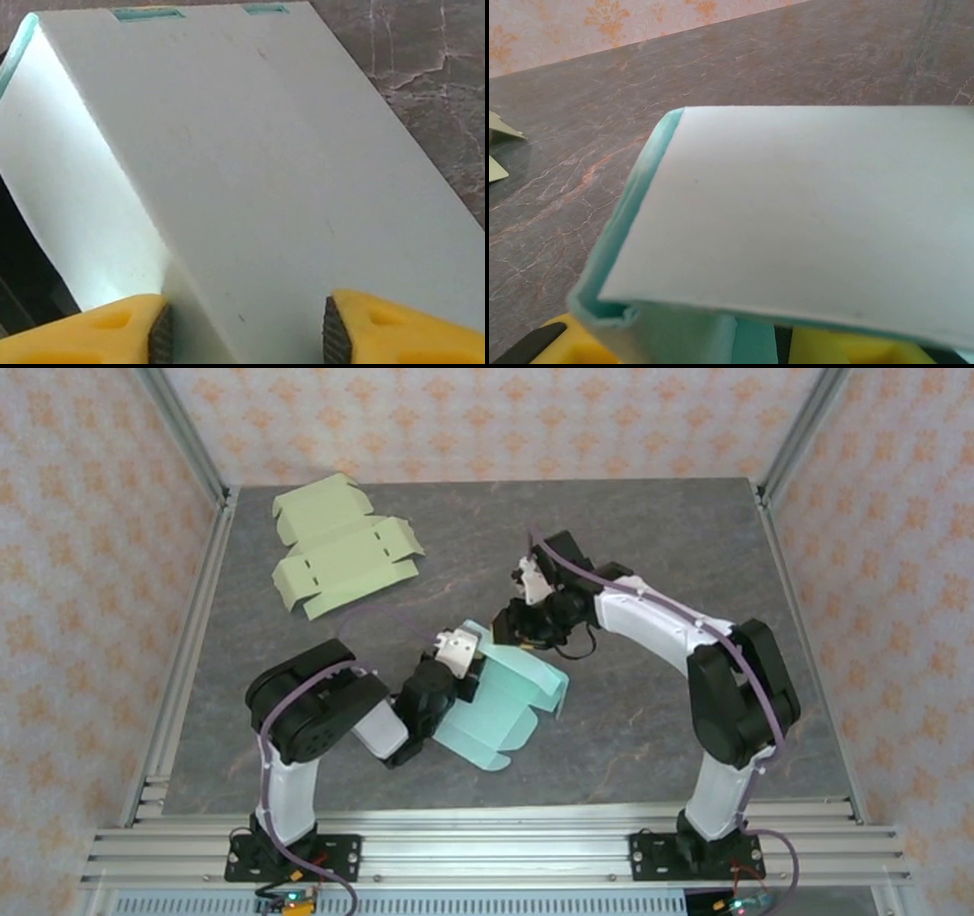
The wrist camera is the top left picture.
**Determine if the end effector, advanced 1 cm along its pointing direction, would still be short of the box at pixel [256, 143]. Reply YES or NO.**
YES

